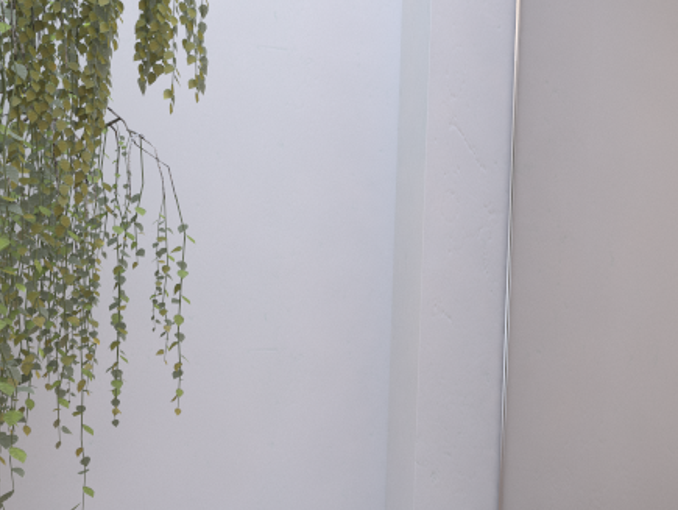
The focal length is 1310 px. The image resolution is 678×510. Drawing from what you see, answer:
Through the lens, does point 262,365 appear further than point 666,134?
Yes

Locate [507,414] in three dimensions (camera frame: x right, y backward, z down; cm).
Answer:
(50, -420, 49)

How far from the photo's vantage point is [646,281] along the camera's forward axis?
11.8 feet

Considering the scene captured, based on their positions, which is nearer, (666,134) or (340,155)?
(666,134)

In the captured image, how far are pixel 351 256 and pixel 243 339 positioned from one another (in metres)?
0.41

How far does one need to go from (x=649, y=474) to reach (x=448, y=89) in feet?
4.55

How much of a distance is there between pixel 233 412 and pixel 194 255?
461 millimetres

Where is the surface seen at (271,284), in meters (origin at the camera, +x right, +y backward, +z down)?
(-0.18, -4.16, 0.09)

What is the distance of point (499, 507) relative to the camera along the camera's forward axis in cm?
421

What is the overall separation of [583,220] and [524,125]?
47 cm

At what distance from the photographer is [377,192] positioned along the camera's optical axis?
14.1 feet

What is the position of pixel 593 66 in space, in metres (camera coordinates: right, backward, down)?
(0.70, -3.90, -0.56)

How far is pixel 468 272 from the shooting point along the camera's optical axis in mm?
4206

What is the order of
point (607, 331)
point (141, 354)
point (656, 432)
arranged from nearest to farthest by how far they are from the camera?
point (656, 432) → point (607, 331) → point (141, 354)

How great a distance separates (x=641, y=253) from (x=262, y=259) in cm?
114

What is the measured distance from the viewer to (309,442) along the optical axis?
13.7 ft

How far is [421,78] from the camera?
422 centimetres

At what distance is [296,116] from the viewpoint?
421cm

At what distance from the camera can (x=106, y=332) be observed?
397cm

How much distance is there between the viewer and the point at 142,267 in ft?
13.2

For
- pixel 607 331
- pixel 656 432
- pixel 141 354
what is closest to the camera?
pixel 656 432

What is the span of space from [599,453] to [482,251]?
81 cm

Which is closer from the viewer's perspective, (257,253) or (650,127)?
(650,127)
